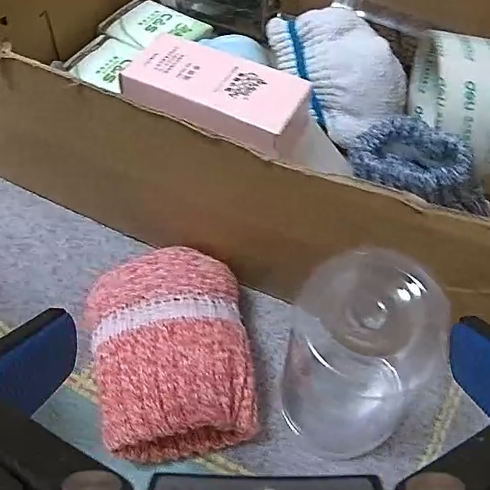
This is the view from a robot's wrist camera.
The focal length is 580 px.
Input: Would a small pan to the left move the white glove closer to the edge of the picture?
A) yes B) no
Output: A)
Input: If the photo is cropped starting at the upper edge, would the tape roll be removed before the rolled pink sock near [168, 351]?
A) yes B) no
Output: A)
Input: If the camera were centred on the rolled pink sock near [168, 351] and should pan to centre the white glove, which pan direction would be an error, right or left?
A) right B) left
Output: B)
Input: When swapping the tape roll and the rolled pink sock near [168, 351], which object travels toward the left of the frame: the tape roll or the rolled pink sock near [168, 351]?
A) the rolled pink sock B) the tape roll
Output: B)
